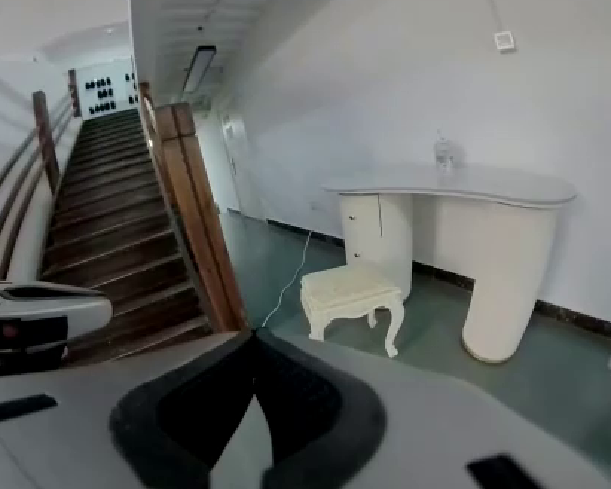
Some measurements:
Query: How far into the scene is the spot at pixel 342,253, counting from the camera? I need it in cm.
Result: 197.3cm
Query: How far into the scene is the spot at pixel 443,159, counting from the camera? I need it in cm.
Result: 99.2cm
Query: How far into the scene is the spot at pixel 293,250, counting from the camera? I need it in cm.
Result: 220.0cm
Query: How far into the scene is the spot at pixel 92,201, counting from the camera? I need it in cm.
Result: 149.6cm
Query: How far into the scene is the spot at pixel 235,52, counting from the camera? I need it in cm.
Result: 212.3cm
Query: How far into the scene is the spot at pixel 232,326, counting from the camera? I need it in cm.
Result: 109.7cm
